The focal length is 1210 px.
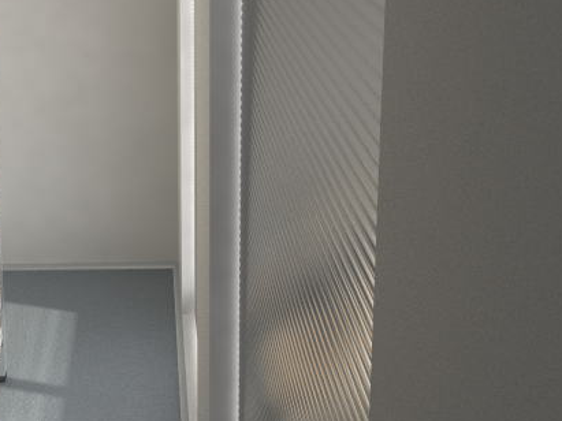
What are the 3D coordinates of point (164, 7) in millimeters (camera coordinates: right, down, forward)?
(-600, -1049, 6199)

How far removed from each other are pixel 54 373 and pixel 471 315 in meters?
5.00

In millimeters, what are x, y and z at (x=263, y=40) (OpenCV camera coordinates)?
(-31, -298, 2116)

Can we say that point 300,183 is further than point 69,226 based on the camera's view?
No

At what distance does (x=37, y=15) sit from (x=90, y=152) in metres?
0.78

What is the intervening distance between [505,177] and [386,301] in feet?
0.78

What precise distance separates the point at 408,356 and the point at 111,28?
227 inches

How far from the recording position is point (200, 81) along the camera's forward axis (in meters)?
3.22

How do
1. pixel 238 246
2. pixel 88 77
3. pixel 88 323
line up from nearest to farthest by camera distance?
pixel 238 246 < pixel 88 323 < pixel 88 77

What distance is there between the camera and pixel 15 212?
6.45m

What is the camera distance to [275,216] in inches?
76.7

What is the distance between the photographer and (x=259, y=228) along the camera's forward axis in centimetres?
226

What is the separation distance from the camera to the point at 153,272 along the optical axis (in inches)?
258

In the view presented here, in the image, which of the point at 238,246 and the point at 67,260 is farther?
the point at 67,260

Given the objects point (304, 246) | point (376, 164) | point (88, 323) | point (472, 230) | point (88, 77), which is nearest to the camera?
point (472, 230)

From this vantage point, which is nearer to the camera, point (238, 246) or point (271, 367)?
point (271, 367)

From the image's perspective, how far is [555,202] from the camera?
1.28ft

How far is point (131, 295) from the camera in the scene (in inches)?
245

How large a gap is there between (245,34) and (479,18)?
2071 millimetres

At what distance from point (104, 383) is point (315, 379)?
3.87 metres

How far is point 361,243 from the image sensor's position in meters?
1.15

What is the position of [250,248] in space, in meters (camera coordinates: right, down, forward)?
(-0.06, 0.08, 2.46)

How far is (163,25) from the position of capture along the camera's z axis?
6229mm
